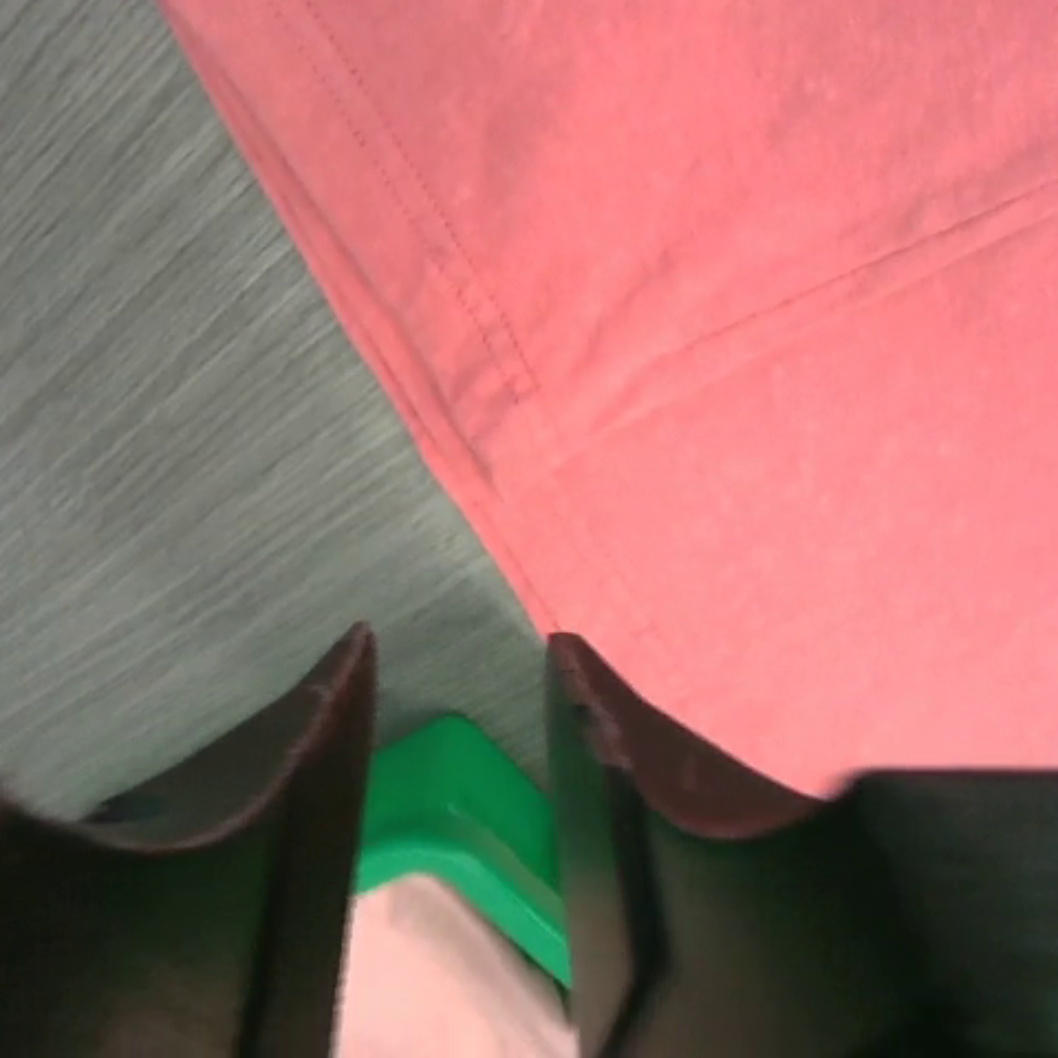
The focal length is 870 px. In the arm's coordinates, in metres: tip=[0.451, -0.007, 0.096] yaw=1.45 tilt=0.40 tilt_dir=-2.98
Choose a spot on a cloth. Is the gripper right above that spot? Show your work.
Cloth: pixel (770, 314)
Where the gripper would land: (503, 465)
Gap right in the image ~ 0.059 m
Gap up in the image ~ 0.040 m
Image right, in the arm's axes = (cos(yaw), sin(yaw)) = (cos(1.45), sin(1.45)) = (0.121, 0.993)
Image up, in the arm's axes = (-sin(yaw), cos(yaw)) = (-0.993, 0.121)
Move = gap right * image right + gap up * image up = 0.059 * (0.121, 0.993) + 0.040 * (-0.993, 0.121) = (-0.033, 0.063) m
Goal = tip + move = (0.451, -0.007) + (-0.033, 0.063) = (0.418, 0.056) m
Length of the move = sqrt((-0.033)**2 + 0.063**2) = 0.071 m
Lined up (within 0.02 m)? 0.071 >= 0.02, so no
